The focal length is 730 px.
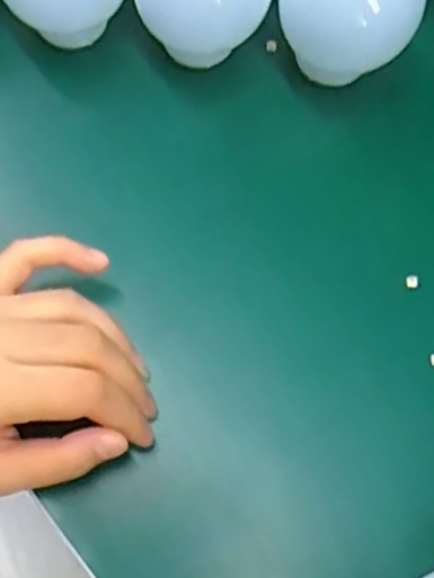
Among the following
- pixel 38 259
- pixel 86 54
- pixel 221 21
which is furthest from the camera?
pixel 86 54

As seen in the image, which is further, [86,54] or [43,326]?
[86,54]

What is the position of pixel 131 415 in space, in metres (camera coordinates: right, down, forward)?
(-0.033, 0.048, 0.275)

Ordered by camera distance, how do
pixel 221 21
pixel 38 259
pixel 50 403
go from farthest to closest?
pixel 221 21, pixel 38 259, pixel 50 403

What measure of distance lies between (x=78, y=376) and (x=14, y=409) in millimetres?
25

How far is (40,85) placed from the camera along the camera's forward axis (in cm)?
35.8

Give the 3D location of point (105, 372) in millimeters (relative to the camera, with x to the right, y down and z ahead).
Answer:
(-42, 31, 268)

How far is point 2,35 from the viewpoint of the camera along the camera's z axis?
1.161 feet

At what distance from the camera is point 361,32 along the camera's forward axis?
0.316m

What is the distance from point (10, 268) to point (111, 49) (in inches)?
5.17

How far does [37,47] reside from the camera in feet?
1.153

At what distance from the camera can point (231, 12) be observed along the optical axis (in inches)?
12.53

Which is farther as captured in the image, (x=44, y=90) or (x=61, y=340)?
(x=44, y=90)

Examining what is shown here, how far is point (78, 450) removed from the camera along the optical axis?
266 millimetres

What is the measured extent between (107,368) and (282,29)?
17.5 cm

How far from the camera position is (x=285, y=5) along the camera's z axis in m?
0.327

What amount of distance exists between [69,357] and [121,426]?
0.033 m

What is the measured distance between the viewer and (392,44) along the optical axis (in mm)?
327

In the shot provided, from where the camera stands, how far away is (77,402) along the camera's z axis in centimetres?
25.8

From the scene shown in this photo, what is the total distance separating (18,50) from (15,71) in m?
0.010

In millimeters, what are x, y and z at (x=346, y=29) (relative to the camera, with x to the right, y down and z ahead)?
(54, -109, 314)

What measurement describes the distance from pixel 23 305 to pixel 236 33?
15.4 centimetres

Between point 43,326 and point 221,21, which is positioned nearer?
point 43,326
